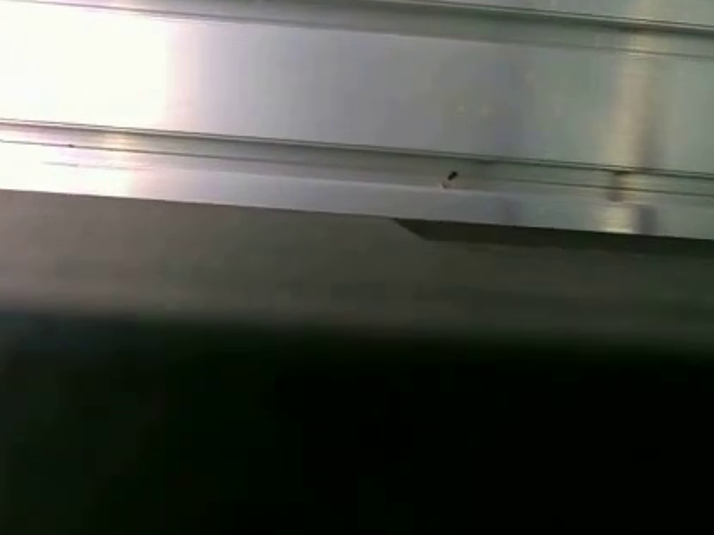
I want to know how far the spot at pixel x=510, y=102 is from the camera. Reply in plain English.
The camera sees the spot at pixel x=510, y=102 at a depth of 19 cm.
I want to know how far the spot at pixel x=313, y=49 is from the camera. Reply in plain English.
The camera sees the spot at pixel x=313, y=49 at a depth of 19 cm.
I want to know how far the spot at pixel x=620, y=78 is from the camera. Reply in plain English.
The camera sees the spot at pixel x=620, y=78 at a depth of 19 cm.
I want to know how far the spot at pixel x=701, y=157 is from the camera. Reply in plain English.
The camera sees the spot at pixel x=701, y=157 at a depth of 19 cm.
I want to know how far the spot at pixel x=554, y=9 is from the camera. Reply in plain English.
The camera sees the spot at pixel x=554, y=9 at a depth of 18 cm.
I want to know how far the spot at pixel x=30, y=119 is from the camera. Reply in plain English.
The camera sees the spot at pixel x=30, y=119 at a depth of 19 cm.
